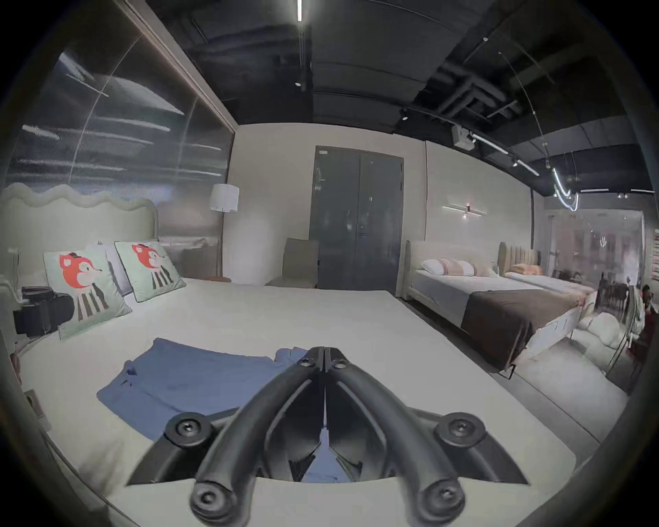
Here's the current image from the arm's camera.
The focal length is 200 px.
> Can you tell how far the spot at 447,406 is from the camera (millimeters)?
324
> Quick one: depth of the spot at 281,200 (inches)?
108.0
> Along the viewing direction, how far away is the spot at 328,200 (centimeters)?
281.4
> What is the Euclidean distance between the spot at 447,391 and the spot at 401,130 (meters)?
3.682
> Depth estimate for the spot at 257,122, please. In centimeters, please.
255.0
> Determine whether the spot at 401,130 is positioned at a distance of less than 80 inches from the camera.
no
